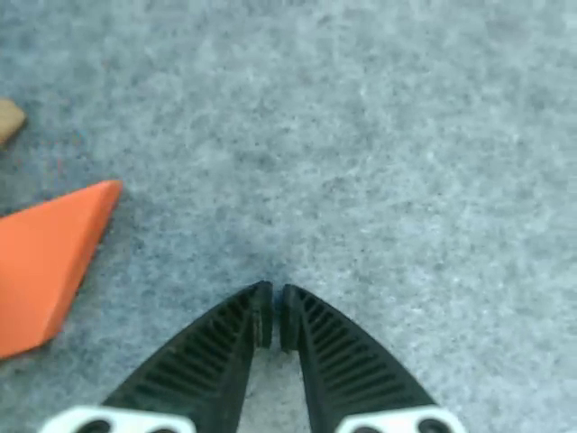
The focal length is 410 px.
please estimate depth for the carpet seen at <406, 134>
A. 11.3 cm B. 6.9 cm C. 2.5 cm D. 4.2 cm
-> A
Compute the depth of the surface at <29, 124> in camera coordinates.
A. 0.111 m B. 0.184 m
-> A
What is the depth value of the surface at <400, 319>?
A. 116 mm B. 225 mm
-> A
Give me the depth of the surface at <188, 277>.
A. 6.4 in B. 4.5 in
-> B
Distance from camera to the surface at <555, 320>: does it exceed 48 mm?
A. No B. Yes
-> B
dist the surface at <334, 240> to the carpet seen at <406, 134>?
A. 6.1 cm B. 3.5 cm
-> B
